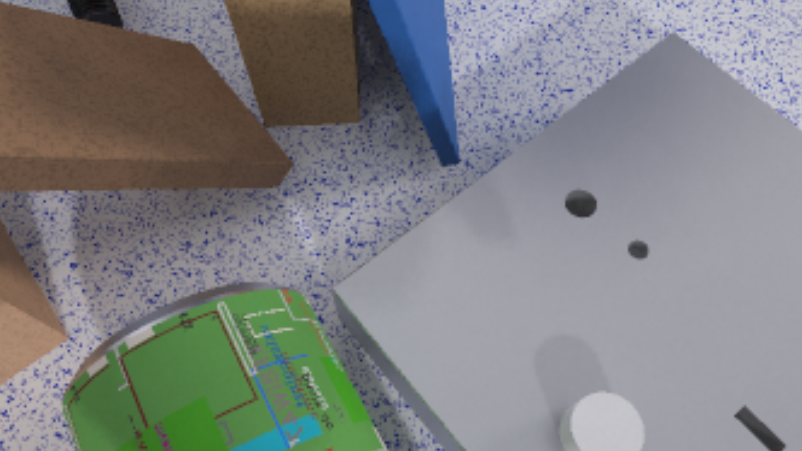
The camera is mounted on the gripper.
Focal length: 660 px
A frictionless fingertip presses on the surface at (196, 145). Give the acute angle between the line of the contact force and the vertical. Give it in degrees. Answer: 49 degrees
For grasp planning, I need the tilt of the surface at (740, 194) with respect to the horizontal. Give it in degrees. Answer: 0 degrees
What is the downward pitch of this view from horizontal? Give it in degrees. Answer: 66 degrees
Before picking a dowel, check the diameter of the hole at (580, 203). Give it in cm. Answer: 1 cm
